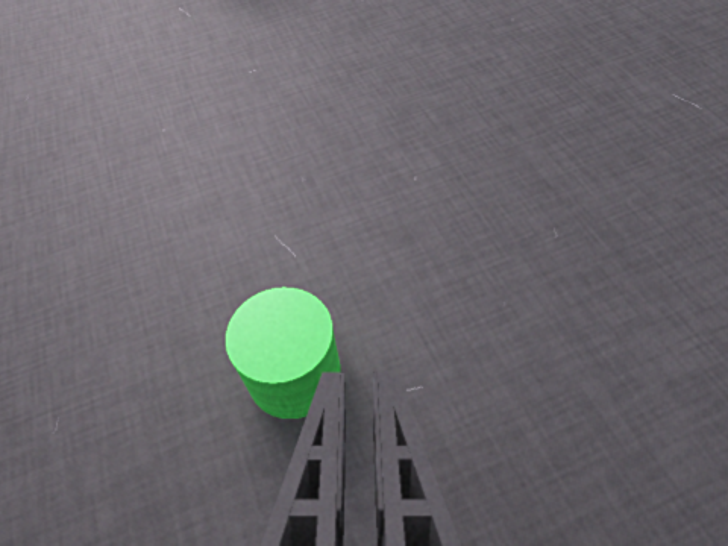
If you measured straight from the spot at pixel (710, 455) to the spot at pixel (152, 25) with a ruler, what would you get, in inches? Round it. 12
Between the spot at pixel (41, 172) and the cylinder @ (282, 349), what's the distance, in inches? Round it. 6
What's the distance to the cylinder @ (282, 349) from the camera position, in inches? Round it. 6
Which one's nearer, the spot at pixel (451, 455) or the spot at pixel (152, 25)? spot at pixel (451, 455)
